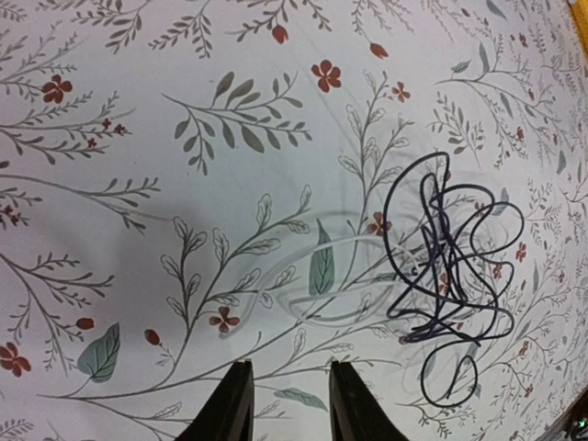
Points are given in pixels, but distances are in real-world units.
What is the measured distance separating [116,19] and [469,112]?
211 mm

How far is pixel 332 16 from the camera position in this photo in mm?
144

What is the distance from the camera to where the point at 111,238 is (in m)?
0.114

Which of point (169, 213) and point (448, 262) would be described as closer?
point (169, 213)

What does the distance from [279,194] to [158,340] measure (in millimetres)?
84

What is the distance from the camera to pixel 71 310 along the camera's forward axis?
108 millimetres

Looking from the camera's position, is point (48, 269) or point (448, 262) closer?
point (48, 269)

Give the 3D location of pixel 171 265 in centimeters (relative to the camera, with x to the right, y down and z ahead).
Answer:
(-5.0, 2.1, 12.2)

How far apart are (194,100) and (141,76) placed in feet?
0.087

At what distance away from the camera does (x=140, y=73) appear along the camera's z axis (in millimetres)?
115

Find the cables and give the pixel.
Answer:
[450, 267]

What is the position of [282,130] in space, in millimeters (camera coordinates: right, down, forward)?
(-4, -38, 137)

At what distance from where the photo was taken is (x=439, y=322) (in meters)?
0.170

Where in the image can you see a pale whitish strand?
[292, 255]

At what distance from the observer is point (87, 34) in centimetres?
10.6

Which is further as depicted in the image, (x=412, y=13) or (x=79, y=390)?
(x=412, y=13)

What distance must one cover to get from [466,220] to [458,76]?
95 mm

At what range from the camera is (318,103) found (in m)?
0.142

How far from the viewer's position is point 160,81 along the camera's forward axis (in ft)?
0.389
